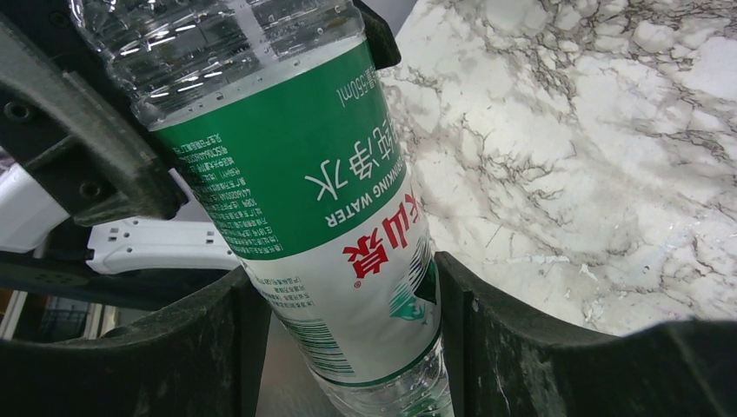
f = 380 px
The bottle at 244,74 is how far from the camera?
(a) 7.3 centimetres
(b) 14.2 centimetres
(a) 7.3 centimetres

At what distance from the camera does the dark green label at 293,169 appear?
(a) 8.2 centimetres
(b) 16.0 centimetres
(a) 8.2 centimetres

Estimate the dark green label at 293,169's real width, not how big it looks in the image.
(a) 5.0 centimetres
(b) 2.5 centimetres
(a) 5.0 centimetres

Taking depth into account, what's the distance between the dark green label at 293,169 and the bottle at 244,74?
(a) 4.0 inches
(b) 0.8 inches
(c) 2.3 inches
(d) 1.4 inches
(b) 0.8 inches

